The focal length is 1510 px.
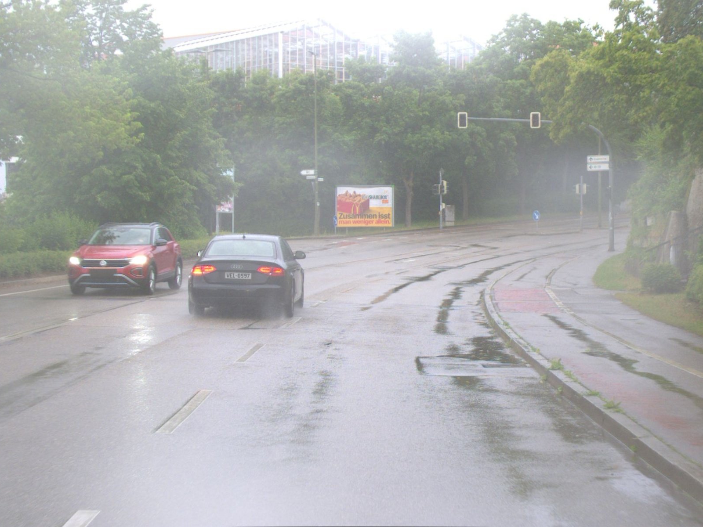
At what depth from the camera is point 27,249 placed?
39888 mm

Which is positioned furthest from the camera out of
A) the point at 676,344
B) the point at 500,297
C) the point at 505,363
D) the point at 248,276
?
the point at 500,297

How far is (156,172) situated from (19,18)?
369 inches

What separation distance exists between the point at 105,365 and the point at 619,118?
9384mm

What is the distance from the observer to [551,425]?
1195cm

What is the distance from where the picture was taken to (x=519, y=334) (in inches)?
834

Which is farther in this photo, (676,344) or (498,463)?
(676,344)

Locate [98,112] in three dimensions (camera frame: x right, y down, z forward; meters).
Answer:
(-6.31, -3.74, 37.54)

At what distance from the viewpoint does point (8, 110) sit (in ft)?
123

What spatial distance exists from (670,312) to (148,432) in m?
16.0

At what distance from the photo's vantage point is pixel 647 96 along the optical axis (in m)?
21.2

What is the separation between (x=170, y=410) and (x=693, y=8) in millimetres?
14702

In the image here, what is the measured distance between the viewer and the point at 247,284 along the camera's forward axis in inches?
956

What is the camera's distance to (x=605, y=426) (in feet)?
39.0

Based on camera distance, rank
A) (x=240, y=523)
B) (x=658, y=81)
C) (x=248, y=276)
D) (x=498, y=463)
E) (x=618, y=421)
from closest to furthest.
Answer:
(x=240, y=523) < (x=498, y=463) < (x=618, y=421) < (x=658, y=81) < (x=248, y=276)

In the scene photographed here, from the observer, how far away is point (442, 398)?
537 inches

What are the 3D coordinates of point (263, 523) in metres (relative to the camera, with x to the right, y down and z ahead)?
(-0.46, 1.34, 7.84)

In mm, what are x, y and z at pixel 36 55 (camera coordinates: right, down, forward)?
(-7713, -5062, 36844)

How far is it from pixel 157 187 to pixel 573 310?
25.5 metres

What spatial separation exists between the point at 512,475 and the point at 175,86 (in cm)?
4147

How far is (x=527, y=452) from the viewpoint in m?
10.4

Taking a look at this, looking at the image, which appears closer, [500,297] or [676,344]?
[676,344]

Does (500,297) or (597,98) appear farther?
(500,297)
